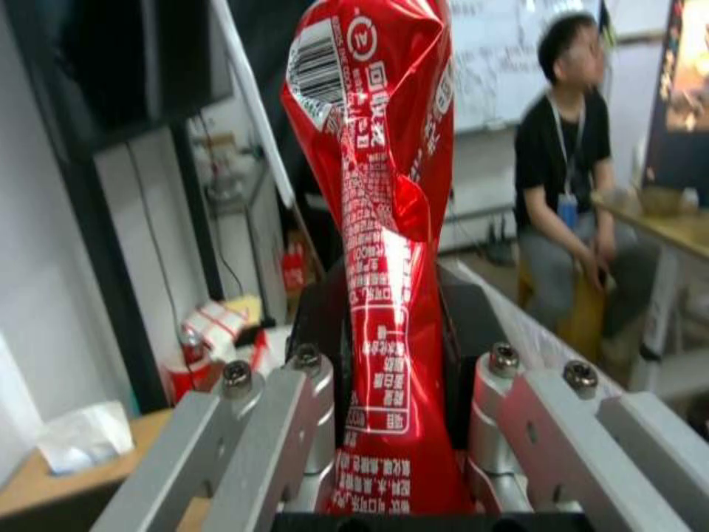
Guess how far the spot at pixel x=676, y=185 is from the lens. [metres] 0.97
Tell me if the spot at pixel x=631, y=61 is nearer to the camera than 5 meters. Yes.
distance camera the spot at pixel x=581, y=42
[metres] 1.45
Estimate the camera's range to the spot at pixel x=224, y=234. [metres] 1.57
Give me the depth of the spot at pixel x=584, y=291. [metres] 1.61
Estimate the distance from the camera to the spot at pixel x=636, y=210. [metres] 1.15
